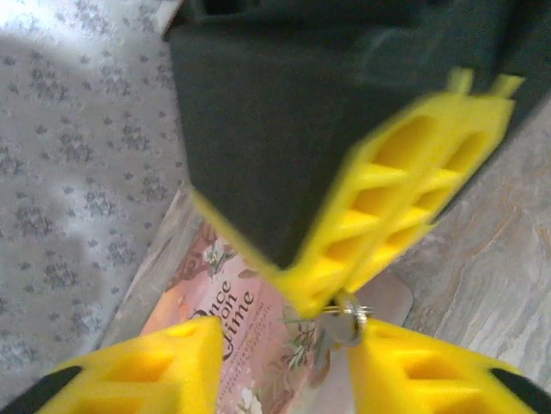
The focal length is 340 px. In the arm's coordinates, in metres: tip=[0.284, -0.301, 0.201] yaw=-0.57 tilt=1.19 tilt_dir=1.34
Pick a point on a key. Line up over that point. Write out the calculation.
Key: at (344, 312)
Where the gripper would land: (472, 396)
Gap right in the picture ~ 0.022 m, after correcting for the viewing angle (in raw pixels, the point is left of the landing spot)
Gap up in the picture ~ 0.001 m
Picture right, in the arm's axes = (cos(yaw), sin(yaw)) = (cos(-0.57), sin(-0.57)) = (0.842, -0.540)
Picture up, in the arm's axes = (-sin(yaw), cos(yaw)) = (0.540, 0.842)
Move = gap right * picture right + gap up * picture up = 0.022 * (0.842, -0.540) + 0.001 * (0.540, 0.842) = (0.019, -0.011) m
Goal = tip + move = (0.284, -0.301) + (0.019, -0.011) = (0.303, -0.312) m
Distance to move = sqrt(0.019**2 + (-0.011)**2) = 0.022 m
Lined up to begin with (within 0.02 m)? 0.022 >= 0.02, so no
